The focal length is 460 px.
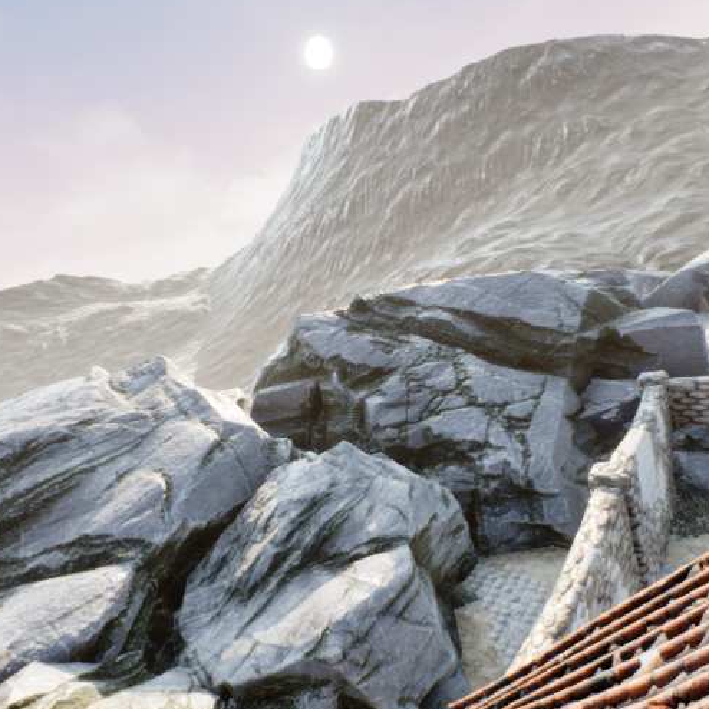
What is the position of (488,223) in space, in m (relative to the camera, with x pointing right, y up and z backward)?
(19.64, 19.49, -69.59)

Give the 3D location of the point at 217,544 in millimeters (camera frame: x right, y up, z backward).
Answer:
(-3677, -5055, -12009)

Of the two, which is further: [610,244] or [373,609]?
[610,244]

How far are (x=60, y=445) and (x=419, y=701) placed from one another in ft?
40.8

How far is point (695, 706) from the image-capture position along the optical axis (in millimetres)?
2443

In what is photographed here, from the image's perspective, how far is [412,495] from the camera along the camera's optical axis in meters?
11.4

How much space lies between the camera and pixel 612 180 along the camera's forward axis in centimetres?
5770

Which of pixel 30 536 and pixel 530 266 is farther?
pixel 530 266

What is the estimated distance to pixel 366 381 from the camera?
56.3ft

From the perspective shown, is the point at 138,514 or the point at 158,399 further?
the point at 158,399

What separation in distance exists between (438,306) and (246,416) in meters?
8.67

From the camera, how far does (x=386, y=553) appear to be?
10.0 m

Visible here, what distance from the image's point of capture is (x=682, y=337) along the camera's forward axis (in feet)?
51.3

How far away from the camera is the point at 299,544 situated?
11.0 m

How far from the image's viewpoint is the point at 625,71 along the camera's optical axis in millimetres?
78772

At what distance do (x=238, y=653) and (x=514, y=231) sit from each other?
5721 cm

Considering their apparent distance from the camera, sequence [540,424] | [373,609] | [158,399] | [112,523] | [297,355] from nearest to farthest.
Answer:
1. [373,609]
2. [112,523]
3. [540,424]
4. [158,399]
5. [297,355]

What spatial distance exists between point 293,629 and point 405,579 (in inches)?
94.6

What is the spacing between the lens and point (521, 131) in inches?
3166

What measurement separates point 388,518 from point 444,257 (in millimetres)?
53030

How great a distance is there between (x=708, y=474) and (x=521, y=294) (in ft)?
27.1

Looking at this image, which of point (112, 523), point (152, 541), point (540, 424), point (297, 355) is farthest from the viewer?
point (297, 355)

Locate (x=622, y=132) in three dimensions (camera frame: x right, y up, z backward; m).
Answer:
(38.22, 31.92, -68.73)
